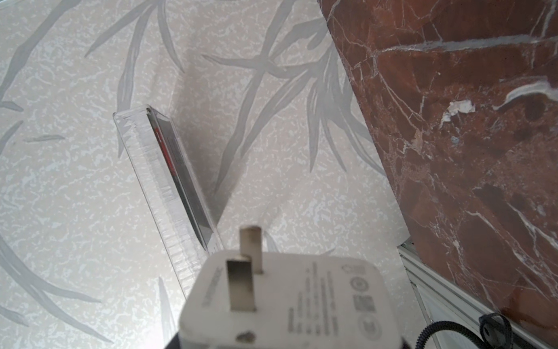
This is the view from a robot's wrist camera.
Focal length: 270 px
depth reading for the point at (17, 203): 53 cm
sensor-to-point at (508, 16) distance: 18 cm
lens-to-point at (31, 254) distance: 54 cm
